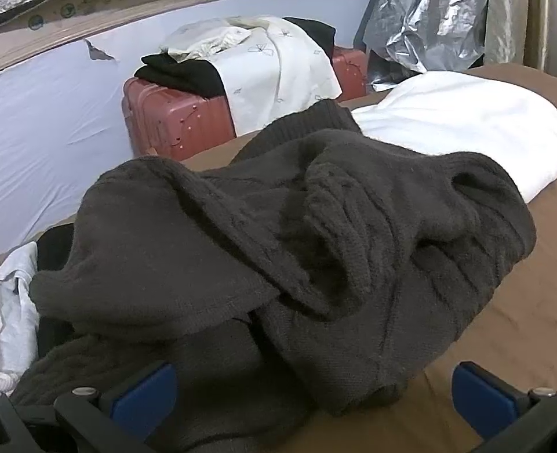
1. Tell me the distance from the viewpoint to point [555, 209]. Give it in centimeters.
44.9 cm
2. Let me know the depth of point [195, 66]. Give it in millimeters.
722 mm
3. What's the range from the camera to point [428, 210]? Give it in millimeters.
297 mm
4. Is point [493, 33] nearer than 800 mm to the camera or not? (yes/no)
No
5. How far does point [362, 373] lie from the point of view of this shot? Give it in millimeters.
285 mm
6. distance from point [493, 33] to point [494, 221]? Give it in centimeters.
114.4 cm
